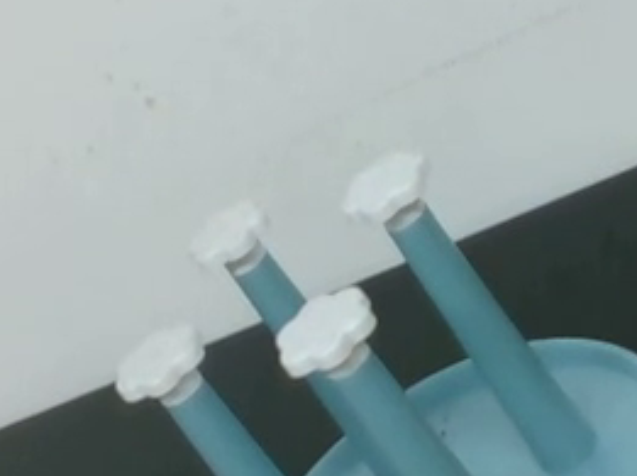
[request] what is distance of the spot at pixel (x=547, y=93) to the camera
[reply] Around 22.1 inches
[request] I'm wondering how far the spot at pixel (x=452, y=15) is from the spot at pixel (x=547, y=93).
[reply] Around 1.8 inches
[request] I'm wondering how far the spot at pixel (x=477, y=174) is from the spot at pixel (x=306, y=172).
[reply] Around 2.7 inches
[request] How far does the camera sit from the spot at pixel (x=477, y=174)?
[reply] Around 23.1 inches
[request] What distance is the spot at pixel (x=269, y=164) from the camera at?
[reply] Around 23.8 inches
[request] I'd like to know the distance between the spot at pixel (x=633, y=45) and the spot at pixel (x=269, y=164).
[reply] Around 6.0 inches
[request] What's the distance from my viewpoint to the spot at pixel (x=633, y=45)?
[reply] Around 21.4 inches
